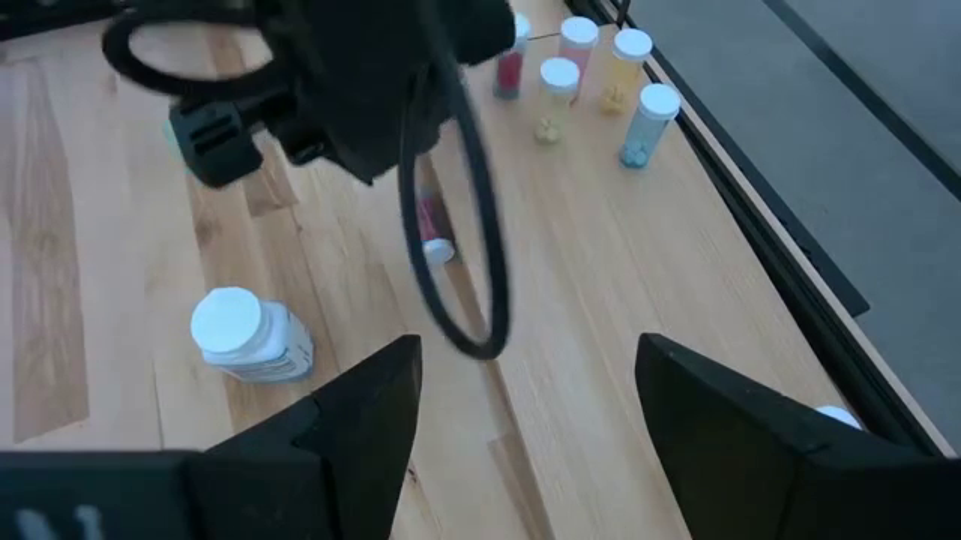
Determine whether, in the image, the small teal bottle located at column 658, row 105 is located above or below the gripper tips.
above
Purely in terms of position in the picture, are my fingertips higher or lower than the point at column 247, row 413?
higher
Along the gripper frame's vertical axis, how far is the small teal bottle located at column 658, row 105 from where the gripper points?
46 mm up
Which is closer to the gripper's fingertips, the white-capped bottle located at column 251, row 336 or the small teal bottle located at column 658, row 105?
white-capped bottle
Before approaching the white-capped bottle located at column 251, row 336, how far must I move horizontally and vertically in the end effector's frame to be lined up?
143 mm left, 72 mm down
